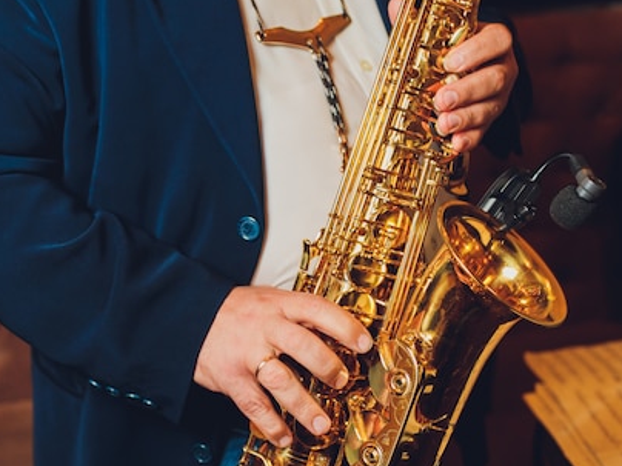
3D dist the clip-on microphone @ 527,191 to the point at 122,76: 1.2 ft
measured distance the point at 170,169 to the point at 421,223: 0.8 ft
the clip-on microphone z-depth: 4.7 ft
the point at 122,76 observed depth: 4.6 ft
lens-to-point at 370,148 distance: 4.9 ft
the point at 421,223 observed depth: 4.9 ft
the point at 170,169 depth: 4.8 ft
